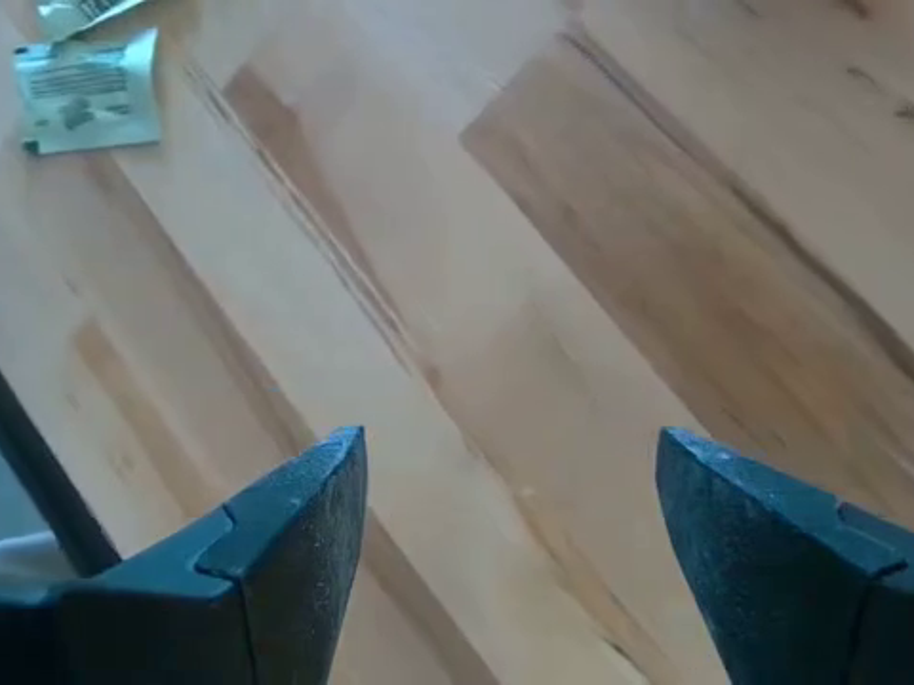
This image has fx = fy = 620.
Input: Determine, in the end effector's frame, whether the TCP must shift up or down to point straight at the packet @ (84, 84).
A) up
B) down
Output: A
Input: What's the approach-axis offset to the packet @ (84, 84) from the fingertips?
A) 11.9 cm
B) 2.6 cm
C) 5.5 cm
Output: A
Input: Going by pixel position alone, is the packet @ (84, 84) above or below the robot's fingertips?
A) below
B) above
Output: B
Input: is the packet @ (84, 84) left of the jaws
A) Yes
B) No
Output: A
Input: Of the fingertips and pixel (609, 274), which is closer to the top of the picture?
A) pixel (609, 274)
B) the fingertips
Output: A
